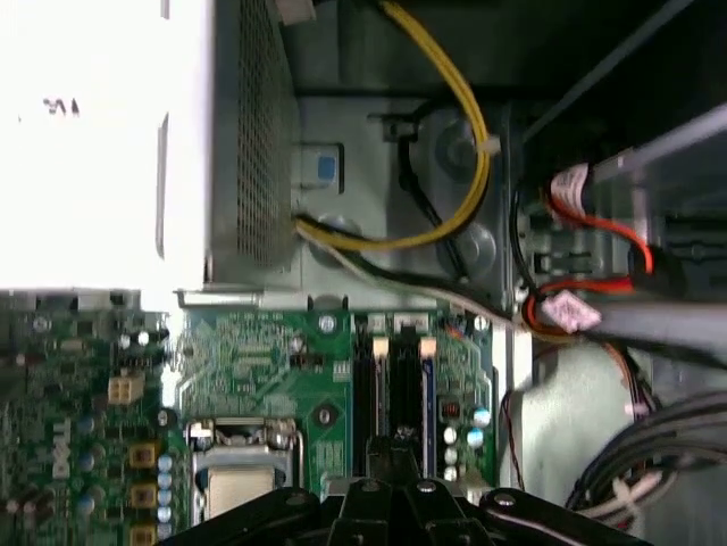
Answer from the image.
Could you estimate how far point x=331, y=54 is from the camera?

About 18.8 centimetres.

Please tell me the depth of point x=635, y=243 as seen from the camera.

About 14.8 centimetres.

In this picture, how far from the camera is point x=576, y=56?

About 18.4 centimetres.

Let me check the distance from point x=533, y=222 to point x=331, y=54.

About 12.5 centimetres.

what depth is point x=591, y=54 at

About 18.2 centimetres.

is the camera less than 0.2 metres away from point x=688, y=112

Yes.

